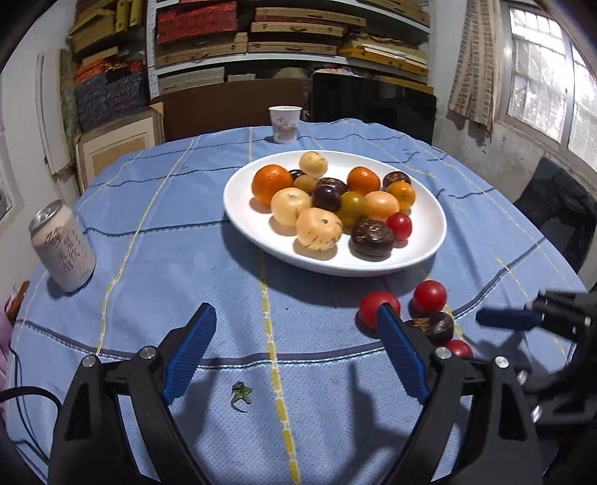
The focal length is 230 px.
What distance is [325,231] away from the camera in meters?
0.189

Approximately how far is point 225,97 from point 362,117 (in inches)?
32.70

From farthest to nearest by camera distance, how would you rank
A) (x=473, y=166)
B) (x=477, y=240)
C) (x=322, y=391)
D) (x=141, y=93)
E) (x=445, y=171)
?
(x=473, y=166) > (x=141, y=93) > (x=445, y=171) > (x=477, y=240) > (x=322, y=391)

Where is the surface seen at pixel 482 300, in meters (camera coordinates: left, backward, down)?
(-0.189, -0.169, 0.055)

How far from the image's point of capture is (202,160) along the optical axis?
41.4 centimetres

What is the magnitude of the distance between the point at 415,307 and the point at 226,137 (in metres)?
0.564

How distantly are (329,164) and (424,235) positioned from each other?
0.188 m

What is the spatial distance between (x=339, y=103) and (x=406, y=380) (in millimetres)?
1415

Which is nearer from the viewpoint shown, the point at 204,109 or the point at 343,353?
the point at 343,353

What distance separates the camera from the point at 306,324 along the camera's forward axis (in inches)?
6.50

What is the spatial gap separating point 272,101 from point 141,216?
117.7cm

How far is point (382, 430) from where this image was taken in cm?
10.1

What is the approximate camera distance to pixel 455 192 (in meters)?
0.341

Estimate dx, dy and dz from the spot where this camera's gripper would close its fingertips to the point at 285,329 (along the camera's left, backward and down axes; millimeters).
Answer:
(7, -29, 27)

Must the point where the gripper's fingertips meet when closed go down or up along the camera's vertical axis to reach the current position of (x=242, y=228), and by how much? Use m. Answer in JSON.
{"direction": "up", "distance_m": 0.049}

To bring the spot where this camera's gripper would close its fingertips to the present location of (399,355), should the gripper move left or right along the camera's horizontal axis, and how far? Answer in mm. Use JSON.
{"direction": "right", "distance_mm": 44}

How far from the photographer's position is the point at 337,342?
0.153m

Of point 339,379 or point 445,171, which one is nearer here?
point 339,379

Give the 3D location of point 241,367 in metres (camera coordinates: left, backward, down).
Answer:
(0.035, -0.136, 0.082)

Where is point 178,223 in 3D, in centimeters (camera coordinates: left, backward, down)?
(14.1, -25.4, -2.8)

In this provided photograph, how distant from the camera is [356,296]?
0.606 ft

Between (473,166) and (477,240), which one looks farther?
(473,166)

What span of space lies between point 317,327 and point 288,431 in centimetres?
8.0

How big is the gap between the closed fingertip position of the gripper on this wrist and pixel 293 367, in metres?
0.047

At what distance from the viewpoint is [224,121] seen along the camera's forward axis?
1.125 m

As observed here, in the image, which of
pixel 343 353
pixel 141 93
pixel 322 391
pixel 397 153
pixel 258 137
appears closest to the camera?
pixel 322 391

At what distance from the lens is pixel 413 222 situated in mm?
252
